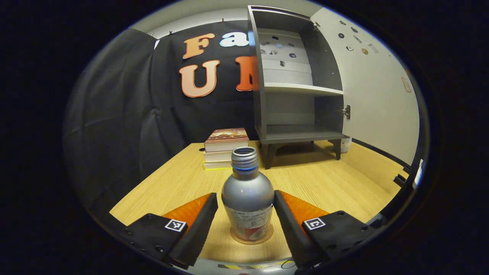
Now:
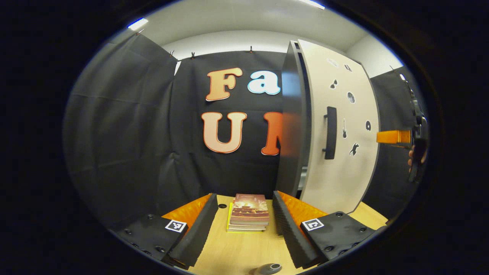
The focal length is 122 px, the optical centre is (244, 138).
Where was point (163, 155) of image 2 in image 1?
[145, 112]
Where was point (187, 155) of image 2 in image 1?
[167, 109]
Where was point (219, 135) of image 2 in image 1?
[195, 82]
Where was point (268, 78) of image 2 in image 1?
[238, 36]
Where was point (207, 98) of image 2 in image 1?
[183, 57]
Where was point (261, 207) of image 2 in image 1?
[240, 133]
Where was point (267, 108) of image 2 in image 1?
[238, 55]
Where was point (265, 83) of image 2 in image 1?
[235, 39]
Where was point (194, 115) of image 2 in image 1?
[172, 72]
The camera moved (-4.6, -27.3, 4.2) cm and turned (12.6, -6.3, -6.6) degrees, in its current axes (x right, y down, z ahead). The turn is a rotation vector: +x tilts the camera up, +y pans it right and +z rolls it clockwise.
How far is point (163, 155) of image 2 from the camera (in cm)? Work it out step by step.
In image 1: (145, 112)
Lens distortion: too large to triangulate
Estimated depth ≈ 72.7 cm
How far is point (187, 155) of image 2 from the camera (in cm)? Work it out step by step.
In image 1: (167, 109)
Lens distortion: too large to triangulate
Estimated depth ≈ 83.4 cm
